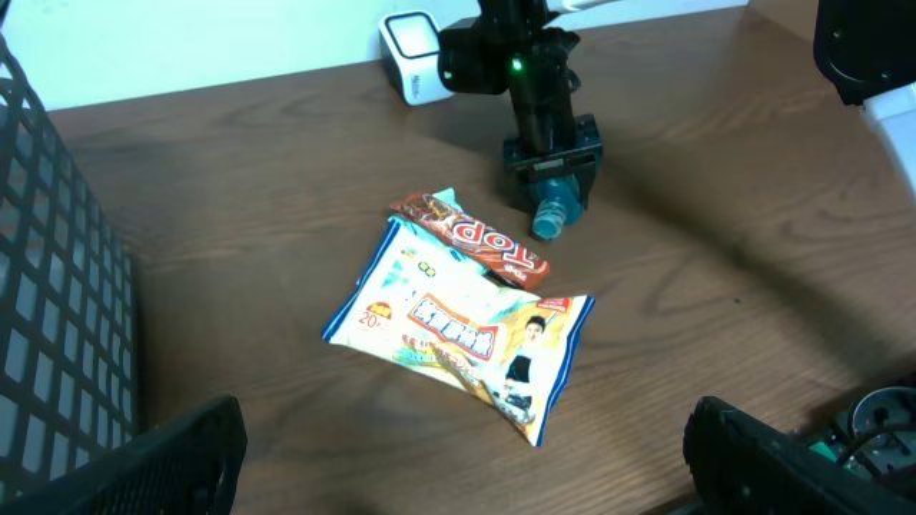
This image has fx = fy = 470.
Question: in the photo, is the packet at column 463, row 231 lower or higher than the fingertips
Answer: higher

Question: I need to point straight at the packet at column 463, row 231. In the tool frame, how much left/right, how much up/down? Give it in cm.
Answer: right by 0.1 centimetres / down by 11.6 centimetres

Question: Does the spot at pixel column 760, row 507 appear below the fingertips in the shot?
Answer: yes

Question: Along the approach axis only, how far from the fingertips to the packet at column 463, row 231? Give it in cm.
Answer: 37.8 centimetres

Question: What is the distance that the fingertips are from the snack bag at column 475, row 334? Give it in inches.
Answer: 12.9 inches

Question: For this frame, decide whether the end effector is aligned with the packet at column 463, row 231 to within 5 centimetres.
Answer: no

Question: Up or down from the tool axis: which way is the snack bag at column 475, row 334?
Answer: down

